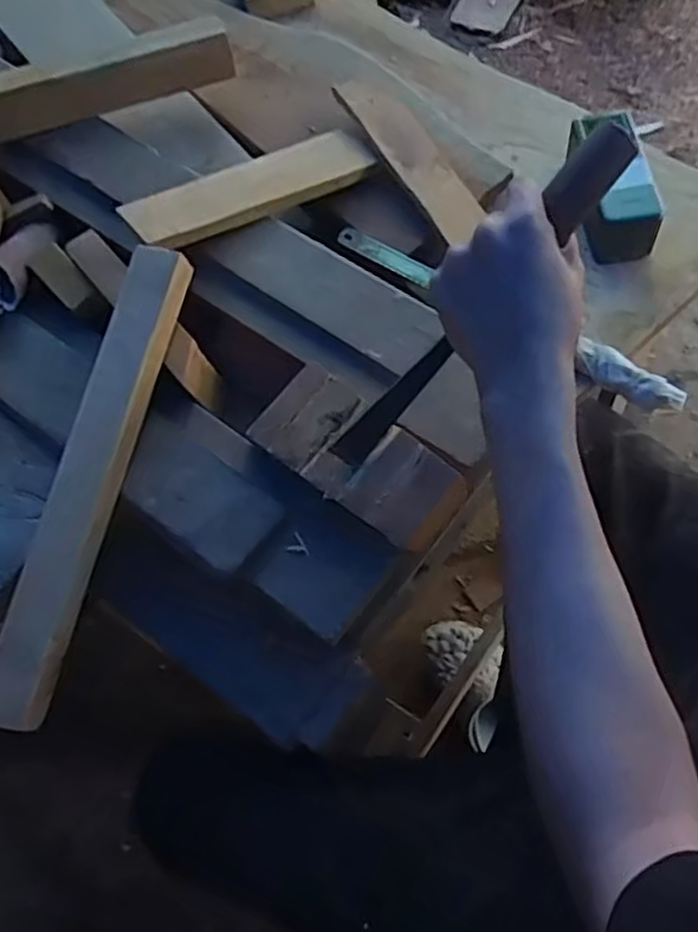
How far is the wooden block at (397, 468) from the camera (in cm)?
48.5
